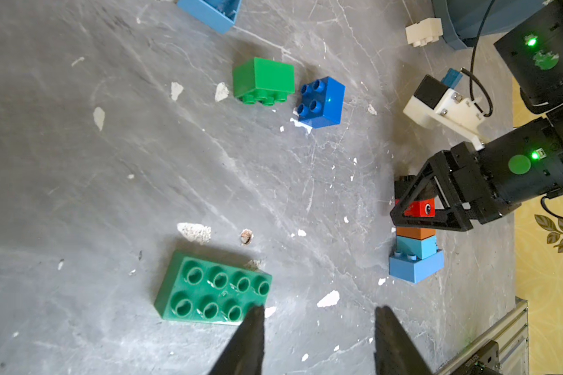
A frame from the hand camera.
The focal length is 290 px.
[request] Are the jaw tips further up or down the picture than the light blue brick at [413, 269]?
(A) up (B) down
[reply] (B)
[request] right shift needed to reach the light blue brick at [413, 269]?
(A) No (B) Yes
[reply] (B)
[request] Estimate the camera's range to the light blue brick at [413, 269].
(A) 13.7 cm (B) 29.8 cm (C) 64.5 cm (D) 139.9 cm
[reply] (B)
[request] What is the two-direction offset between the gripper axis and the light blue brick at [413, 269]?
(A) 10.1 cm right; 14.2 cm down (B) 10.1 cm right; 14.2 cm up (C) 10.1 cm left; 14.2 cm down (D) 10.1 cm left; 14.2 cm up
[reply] (A)
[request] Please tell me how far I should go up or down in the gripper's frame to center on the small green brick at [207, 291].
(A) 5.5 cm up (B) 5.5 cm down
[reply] (B)
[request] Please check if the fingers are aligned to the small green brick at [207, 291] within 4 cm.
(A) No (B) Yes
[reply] (A)
